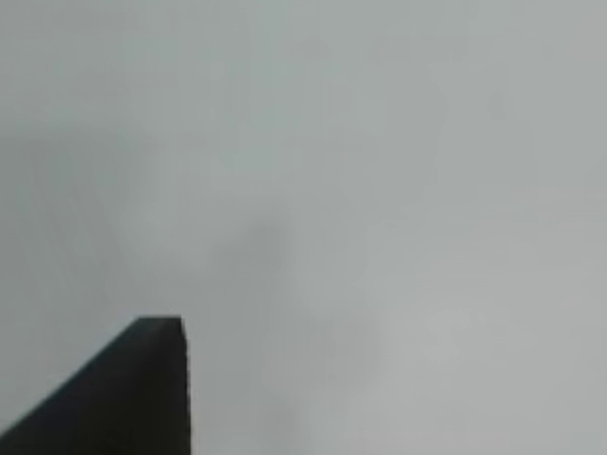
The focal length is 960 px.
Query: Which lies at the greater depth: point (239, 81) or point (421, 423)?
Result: point (239, 81)
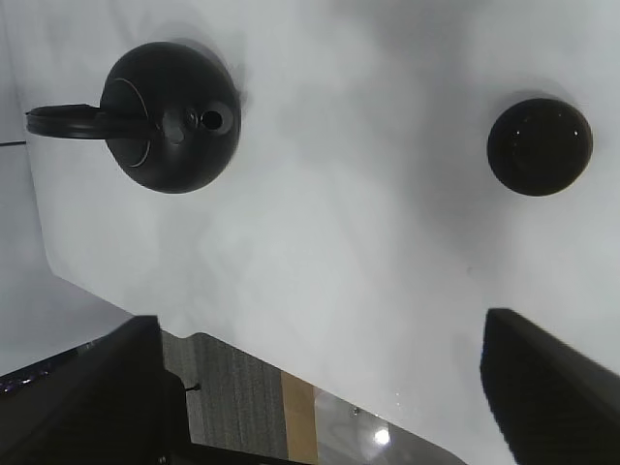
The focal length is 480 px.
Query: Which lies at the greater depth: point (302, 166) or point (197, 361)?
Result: point (197, 361)
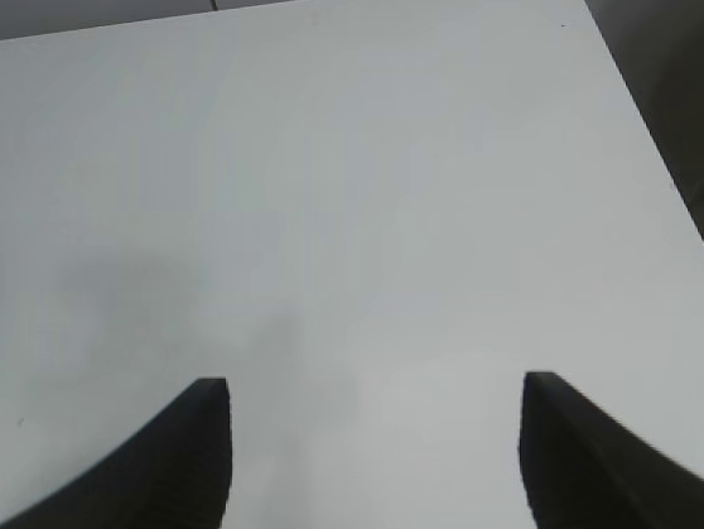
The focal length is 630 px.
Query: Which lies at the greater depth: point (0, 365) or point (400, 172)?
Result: point (400, 172)
